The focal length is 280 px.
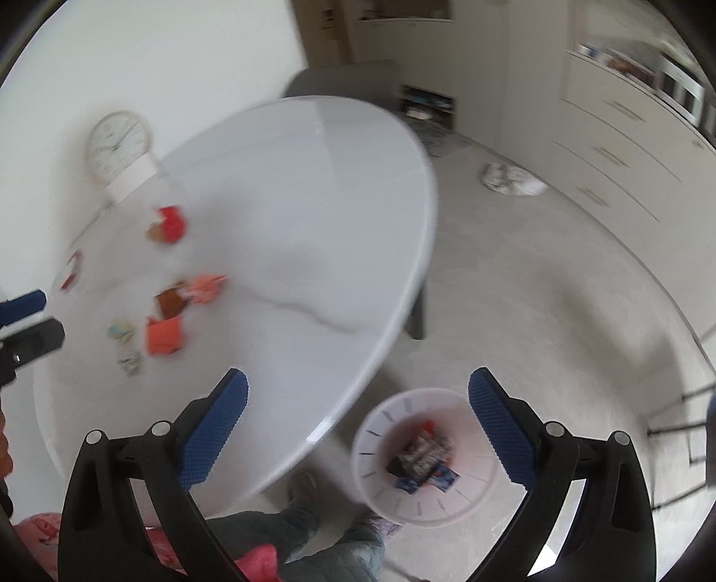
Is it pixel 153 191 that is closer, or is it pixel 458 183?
pixel 153 191

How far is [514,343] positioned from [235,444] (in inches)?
40.00

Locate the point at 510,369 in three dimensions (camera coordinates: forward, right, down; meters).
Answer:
(0.885, 0.568, 0.278)

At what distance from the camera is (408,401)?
1.496ft

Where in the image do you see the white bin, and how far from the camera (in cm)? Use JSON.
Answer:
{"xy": [425, 456], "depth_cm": 49.4}

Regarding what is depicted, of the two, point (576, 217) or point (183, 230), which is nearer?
point (183, 230)

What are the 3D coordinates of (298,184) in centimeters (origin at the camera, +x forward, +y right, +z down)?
(43.0, -9.9, -18.5)

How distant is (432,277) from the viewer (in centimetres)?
115.7

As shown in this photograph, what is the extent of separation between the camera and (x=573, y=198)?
1224 millimetres

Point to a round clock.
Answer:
(119, 143)

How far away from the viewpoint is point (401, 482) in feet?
1.553

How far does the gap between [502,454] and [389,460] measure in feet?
1.783

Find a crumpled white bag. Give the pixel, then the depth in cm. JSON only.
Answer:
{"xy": [510, 178], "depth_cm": 134.5}

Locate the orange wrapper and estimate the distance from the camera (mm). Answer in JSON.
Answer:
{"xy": [165, 336], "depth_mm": 287}

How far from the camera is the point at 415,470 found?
0.482m

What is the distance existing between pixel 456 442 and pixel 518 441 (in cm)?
55.3

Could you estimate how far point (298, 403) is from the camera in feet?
0.807

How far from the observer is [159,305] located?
12.76 inches

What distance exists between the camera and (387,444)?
1.711 feet

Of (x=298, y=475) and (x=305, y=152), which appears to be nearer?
(x=305, y=152)

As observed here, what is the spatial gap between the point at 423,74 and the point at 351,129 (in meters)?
1.797
